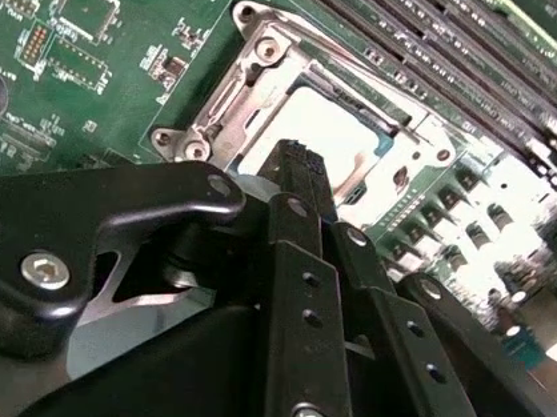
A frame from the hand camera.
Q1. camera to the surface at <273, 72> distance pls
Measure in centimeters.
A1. 18.1 cm

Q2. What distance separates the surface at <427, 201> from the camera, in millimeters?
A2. 222 mm

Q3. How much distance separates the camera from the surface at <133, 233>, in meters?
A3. 0.097 m

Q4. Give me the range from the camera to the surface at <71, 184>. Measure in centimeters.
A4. 9.1 cm

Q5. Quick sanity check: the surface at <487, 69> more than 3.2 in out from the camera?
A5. yes

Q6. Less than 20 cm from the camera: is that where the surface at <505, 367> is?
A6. yes

